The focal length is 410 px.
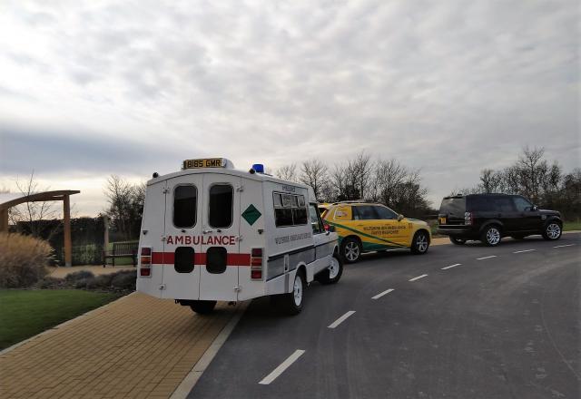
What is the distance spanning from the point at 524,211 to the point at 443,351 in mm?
14418

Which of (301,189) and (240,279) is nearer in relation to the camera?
(240,279)

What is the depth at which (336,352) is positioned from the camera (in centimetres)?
523

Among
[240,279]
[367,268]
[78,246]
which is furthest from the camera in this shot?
[78,246]

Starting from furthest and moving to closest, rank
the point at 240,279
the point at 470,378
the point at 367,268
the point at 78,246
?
the point at 78,246
the point at 367,268
the point at 240,279
the point at 470,378

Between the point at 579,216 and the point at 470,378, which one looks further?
the point at 579,216

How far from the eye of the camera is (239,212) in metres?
6.19

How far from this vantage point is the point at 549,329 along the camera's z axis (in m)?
5.95

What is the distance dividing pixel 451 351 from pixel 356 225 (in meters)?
8.39

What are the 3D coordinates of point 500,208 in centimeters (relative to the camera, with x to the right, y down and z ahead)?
(853, 35, 1669)

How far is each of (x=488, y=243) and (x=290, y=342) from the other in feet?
43.8

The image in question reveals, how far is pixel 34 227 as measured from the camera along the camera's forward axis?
20.0 metres

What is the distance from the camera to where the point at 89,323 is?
6961 millimetres

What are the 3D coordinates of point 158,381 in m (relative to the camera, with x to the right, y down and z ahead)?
(-1.41, 1.94, 4.38)

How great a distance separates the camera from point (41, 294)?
9352 millimetres

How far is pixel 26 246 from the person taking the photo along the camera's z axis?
12148 millimetres

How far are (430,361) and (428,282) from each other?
523cm

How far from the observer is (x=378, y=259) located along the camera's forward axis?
14.4m

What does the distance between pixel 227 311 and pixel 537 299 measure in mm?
5898

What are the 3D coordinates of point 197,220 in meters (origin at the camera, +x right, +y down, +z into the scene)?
(-1.43, 0.33, 6.30)

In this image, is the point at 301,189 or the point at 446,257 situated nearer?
the point at 301,189

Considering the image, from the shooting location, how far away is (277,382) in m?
4.33

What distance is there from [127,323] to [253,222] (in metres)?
2.94
